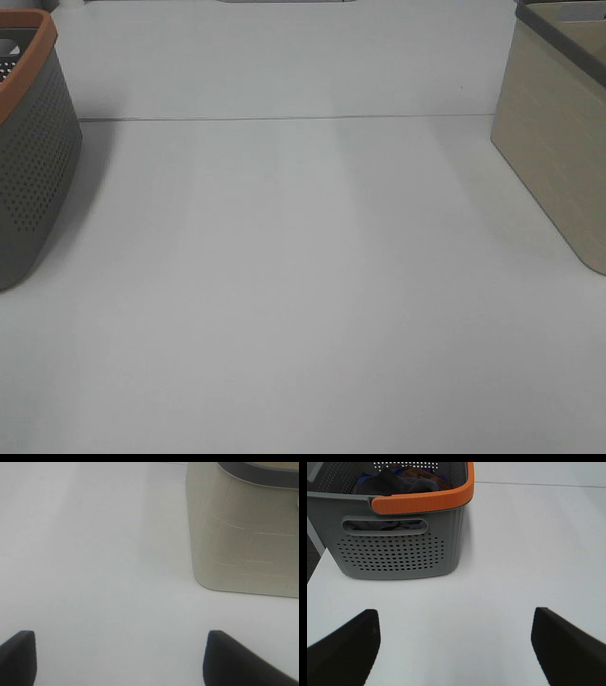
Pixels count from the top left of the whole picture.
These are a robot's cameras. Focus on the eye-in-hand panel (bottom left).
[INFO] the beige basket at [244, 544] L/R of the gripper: Right.
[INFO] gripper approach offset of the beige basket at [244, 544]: 24.7 centimeters.
